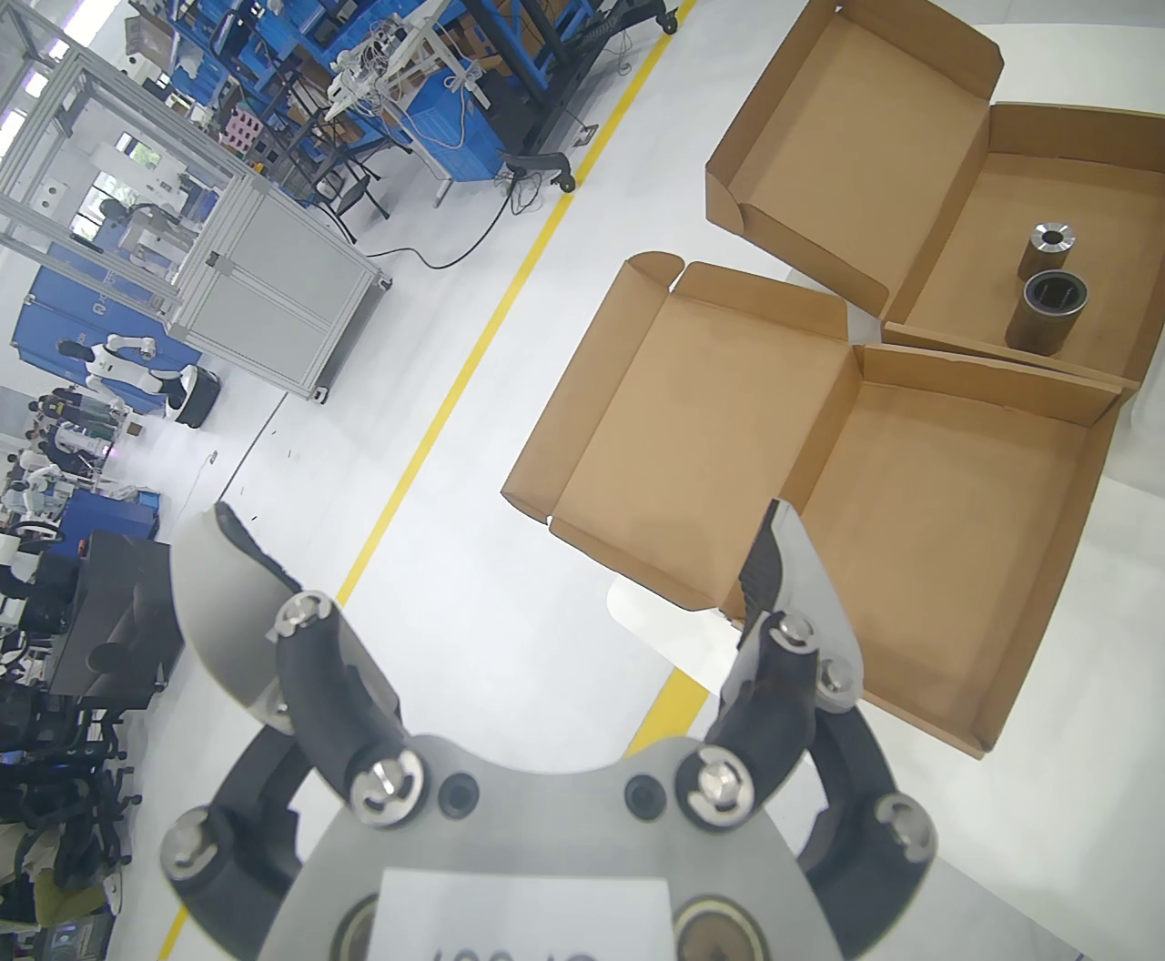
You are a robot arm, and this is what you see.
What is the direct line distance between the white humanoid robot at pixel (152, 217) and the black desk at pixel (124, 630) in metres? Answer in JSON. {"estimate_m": 2.005}
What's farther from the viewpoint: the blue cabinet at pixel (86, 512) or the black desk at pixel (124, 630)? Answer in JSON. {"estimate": "blue cabinet"}
